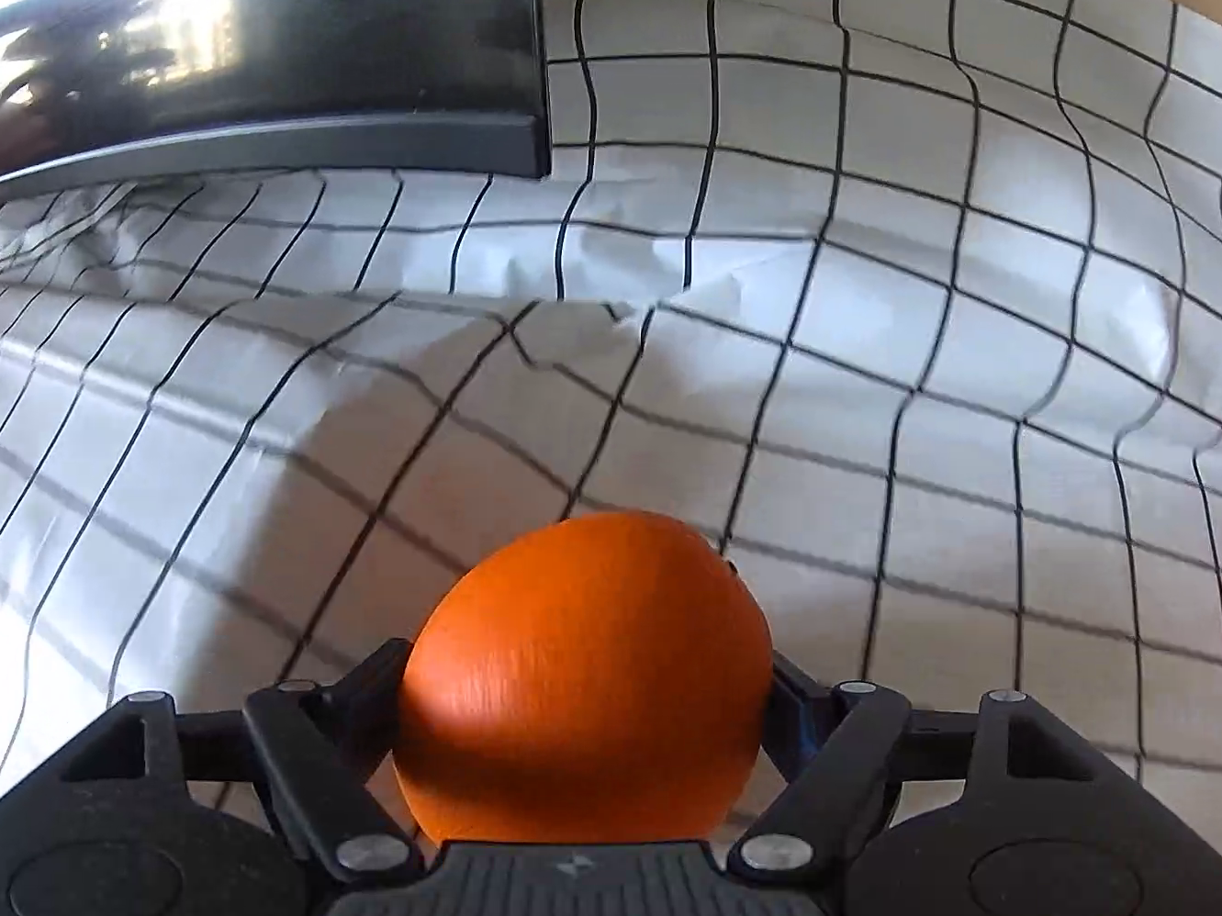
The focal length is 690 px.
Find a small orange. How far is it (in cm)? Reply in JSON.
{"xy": [585, 689], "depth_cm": 8.8}
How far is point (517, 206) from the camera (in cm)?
25.3
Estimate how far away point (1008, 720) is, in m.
0.07
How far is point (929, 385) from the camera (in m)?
0.20
